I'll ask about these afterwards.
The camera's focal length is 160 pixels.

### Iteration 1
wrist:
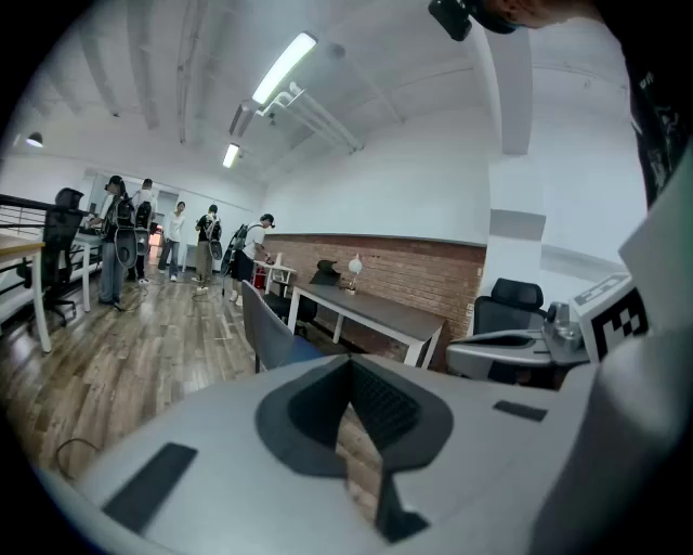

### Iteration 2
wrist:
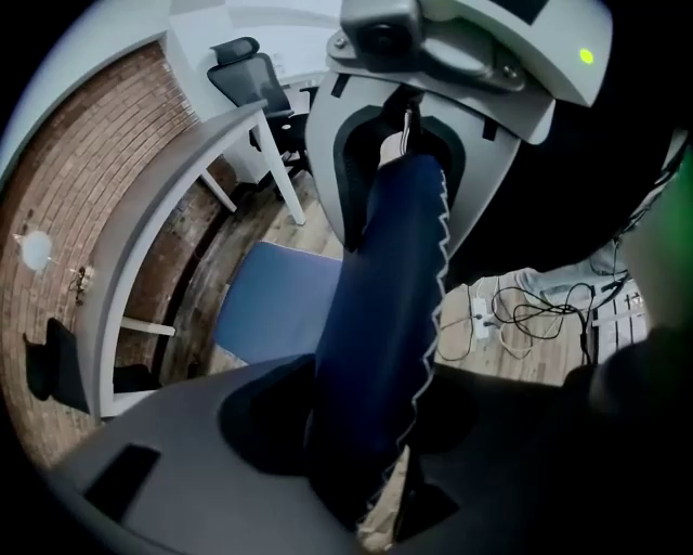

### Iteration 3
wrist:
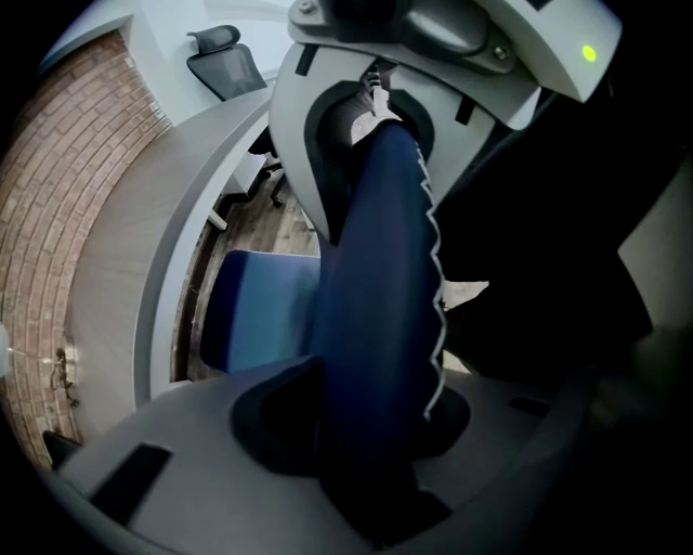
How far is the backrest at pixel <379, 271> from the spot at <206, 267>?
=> approx. 4.2 ft
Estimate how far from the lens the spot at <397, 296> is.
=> approx. 0.2 ft
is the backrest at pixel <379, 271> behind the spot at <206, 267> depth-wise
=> no
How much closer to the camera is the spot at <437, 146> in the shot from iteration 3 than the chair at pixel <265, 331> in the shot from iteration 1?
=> 1.8 ft
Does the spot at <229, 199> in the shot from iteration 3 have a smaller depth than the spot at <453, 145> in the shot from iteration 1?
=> yes
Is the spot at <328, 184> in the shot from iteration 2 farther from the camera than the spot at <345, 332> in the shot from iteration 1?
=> no
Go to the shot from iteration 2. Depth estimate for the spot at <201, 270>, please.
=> approx. 3.3 ft
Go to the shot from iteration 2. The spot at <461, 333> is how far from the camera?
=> approx. 2.4 ft
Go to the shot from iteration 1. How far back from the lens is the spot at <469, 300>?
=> approx. 3.9 ft
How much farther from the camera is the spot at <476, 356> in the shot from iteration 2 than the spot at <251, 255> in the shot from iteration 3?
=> 0.7 ft
